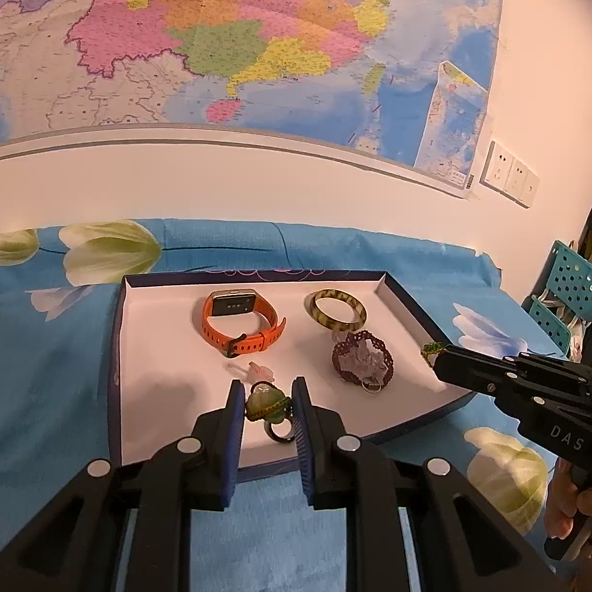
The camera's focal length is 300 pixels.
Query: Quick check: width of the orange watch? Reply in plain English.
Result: The orange watch: about 6.8 centimetres.
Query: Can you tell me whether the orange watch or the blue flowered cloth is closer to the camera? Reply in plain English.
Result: Closer: the blue flowered cloth
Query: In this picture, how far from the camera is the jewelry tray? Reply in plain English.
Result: Depth: 21.1 centimetres.
